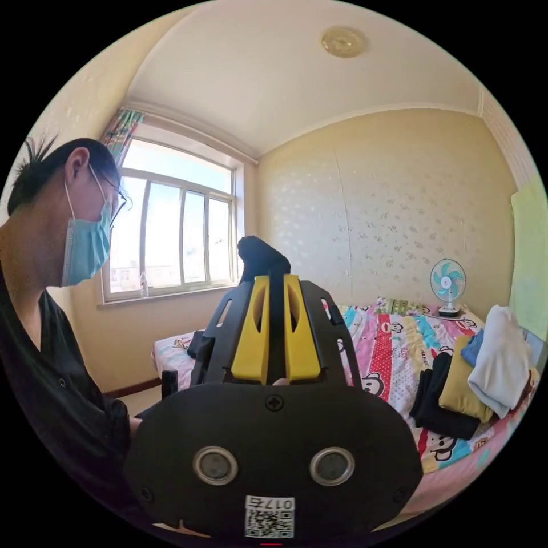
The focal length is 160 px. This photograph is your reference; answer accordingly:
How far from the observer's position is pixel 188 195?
1894mm

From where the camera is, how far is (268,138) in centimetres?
200.0

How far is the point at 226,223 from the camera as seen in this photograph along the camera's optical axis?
8.014 feet

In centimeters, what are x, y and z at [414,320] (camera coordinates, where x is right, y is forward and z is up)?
(125.7, 108.0, -36.2)

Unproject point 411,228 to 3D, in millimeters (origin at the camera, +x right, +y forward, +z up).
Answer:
(1513, 1324, 566)

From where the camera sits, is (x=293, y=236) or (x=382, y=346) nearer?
(x=382, y=346)

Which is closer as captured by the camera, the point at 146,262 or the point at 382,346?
the point at 382,346

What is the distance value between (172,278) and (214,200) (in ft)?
4.52

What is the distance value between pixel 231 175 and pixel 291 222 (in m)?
1.46

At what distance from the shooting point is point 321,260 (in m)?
2.05

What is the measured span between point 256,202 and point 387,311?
8.152 ft

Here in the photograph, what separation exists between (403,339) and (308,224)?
1767 millimetres

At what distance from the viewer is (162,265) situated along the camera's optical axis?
5.399 ft

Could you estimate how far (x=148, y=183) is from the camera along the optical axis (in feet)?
4.60

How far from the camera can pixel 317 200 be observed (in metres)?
1.96

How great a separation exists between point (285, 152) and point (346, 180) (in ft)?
3.88

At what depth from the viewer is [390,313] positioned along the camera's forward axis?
1.34 meters

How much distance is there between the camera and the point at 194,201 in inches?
77.48

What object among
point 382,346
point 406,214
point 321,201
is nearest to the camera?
point 382,346

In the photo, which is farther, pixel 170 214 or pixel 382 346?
pixel 170 214

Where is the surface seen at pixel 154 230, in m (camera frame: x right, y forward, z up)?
(-1.434, 1.564, 0.590)

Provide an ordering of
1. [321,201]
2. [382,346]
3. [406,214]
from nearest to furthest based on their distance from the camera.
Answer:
1. [382,346]
2. [406,214]
3. [321,201]

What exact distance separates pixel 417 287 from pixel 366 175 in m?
1.44
